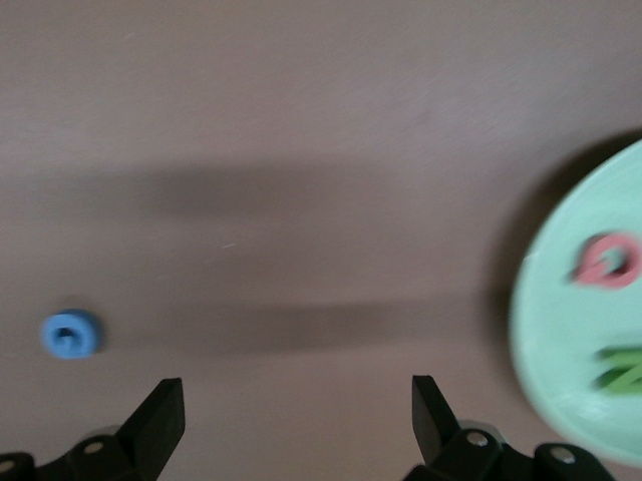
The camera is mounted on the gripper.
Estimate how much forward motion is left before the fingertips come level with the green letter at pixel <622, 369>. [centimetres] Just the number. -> 7.0
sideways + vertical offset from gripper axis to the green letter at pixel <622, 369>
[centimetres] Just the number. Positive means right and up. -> (+19.7, -2.8)
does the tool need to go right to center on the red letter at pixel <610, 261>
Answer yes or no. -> Yes.
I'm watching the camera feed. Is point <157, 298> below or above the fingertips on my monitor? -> Above.
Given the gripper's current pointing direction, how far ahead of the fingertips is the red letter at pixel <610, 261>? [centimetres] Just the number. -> 6.3
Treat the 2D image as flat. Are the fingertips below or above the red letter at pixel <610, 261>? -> Below.
